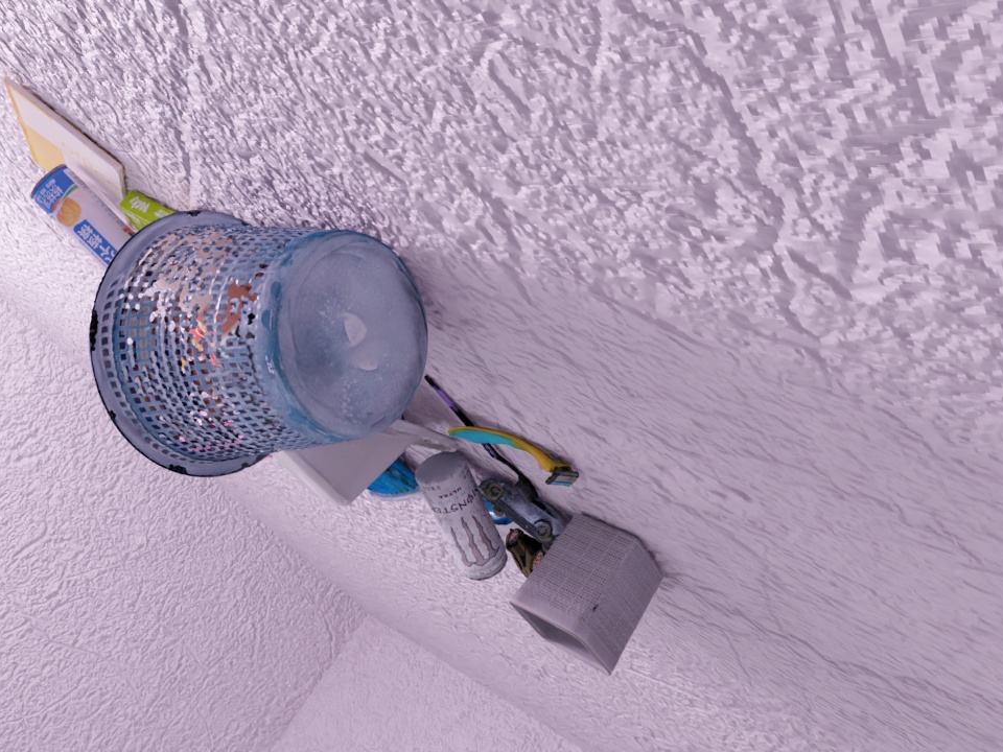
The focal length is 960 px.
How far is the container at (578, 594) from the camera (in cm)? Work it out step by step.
Opposite edges: (620, 529), (557, 644)
True size parallel to the image plane ≈ 12.6 cm
Size in pixels = √((620 - 557)² + (644 - 529)²) = 131 px
Depth = focal length · true size / size in pixels = 960 · 12.6 / 131 = 92.3 cm
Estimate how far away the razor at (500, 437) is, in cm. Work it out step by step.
Opposite edges: (457, 427), (573, 483)
True size parallel to the image plane ≈ 11.8 cm
Size in pixels = √((573 - 457)² + (483 - 427)²) = 129 px
Depth = focal length · true size / size in pixels = 960 · 11.8 / 129 = 87.8 cm
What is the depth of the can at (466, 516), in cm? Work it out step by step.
Opposite edges: (435, 454), (490, 578)
True size parallel to the image plane ≈ 15.0 cm
Size in pixels = √((490 - 435)² + (578 - 454)²) = 136 px
Depth = focal length · true size / size in pixels = 960 · 15.0 / 136 = 105.9 cm
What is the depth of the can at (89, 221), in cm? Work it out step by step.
Opposite edges: (44, 175), (122, 246)
True size parallel to the image plane ≈ 11.5 cm
Size in pixels = √((122 - 44)² + (246 - 175)²) = 105 px
Depth = focal length · true size / size in pixels = 960 · 11.5 / 105 = 105.1 cm
